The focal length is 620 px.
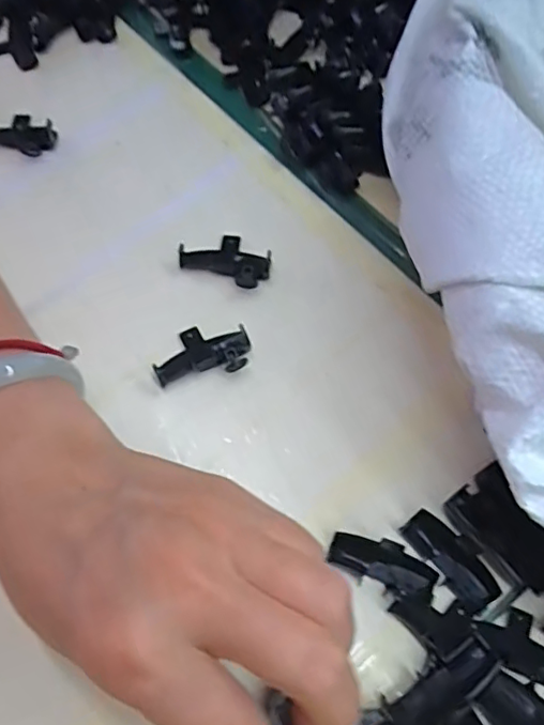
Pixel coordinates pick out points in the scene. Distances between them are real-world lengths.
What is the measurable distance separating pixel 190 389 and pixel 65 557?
10.6 centimetres

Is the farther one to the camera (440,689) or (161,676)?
(440,689)

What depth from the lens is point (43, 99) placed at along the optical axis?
0.330 metres

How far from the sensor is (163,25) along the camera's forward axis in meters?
0.353

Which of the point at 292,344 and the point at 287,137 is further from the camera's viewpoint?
the point at 287,137

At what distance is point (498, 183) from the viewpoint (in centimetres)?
19.0

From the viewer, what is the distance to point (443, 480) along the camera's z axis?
0.240 metres

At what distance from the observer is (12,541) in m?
0.180

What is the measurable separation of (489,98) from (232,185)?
142 millimetres

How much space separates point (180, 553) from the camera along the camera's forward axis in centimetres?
16.5

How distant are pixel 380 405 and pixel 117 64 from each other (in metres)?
0.234

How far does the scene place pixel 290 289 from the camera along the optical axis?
0.286 meters

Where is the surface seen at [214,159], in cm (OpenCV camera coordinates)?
(-2.9, -10.1, 31.7)

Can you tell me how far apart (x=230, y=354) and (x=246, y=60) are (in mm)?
179

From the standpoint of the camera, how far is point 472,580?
23.0 cm

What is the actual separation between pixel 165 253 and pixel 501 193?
0.157 metres

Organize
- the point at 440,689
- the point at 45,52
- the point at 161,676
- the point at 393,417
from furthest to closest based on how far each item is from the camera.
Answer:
1. the point at 45,52
2. the point at 393,417
3. the point at 440,689
4. the point at 161,676

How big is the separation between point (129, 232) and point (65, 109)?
0.087 meters

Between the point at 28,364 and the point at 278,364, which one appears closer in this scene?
the point at 28,364

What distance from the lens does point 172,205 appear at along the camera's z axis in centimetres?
30.8

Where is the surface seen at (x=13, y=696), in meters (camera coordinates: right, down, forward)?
(-0.090, 0.117, 0.214)

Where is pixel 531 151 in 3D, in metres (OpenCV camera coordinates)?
(0.079, -0.064, 0.193)

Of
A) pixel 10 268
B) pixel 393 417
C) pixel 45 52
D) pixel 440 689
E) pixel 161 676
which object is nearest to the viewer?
pixel 161 676
